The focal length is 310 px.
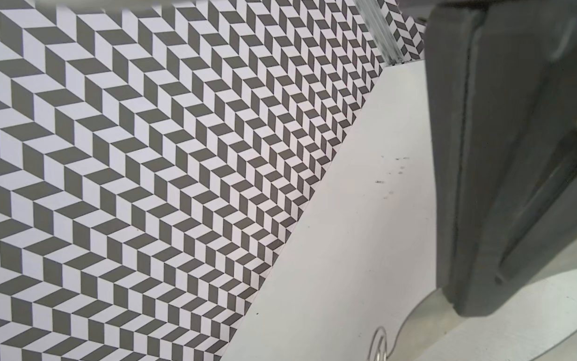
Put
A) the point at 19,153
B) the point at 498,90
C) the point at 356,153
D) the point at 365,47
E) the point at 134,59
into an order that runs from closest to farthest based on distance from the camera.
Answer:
the point at 498,90 → the point at 19,153 → the point at 134,59 → the point at 356,153 → the point at 365,47

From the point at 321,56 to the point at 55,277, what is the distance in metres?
0.500

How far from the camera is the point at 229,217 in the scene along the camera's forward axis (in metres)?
0.548

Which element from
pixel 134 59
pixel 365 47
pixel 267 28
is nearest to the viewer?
pixel 134 59

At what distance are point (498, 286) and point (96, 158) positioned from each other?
18.49 inches

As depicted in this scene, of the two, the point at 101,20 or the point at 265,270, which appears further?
the point at 265,270

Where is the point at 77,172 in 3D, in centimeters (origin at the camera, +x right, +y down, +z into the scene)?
(-23.5, -0.4, 44.5)

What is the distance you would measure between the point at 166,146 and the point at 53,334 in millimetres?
248

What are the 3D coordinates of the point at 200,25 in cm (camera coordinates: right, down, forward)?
(-11.1, -19.8, 50.5)

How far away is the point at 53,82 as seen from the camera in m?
0.431

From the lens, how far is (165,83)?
0.486 metres

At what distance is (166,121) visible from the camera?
49.0 cm

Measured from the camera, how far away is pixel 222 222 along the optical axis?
54.3cm

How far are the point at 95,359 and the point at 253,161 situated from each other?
1.080 ft

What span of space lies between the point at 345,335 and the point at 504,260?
0.376 metres

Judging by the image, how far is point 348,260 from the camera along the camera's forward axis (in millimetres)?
482

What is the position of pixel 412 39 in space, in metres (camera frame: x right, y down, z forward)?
(0.276, -0.289, 0.670)

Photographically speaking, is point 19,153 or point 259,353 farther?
point 259,353

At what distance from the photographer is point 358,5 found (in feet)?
2.156

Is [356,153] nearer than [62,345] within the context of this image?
No

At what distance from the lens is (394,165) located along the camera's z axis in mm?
528

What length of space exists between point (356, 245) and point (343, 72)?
0.346m

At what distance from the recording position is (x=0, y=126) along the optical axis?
1.355 ft
